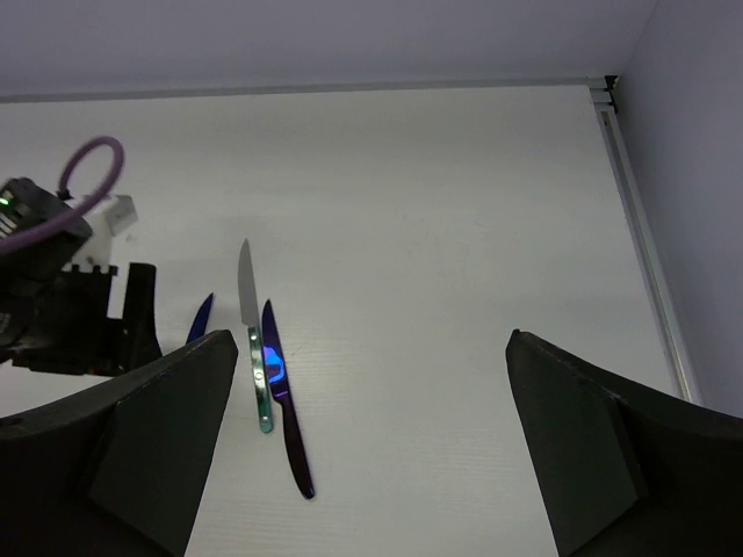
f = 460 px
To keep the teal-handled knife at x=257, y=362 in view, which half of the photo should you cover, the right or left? right
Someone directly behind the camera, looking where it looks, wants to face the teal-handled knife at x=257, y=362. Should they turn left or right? left
